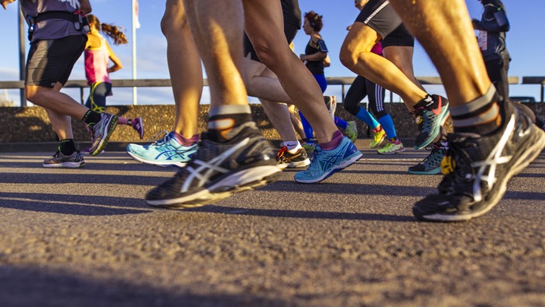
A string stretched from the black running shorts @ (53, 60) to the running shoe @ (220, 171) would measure 6.4ft.
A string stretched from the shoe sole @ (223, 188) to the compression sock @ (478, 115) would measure 1.8ft.
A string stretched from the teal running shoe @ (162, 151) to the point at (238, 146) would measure 2.1ft.
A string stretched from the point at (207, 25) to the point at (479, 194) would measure 2.2ft.
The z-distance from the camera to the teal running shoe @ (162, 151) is 7.3ft.
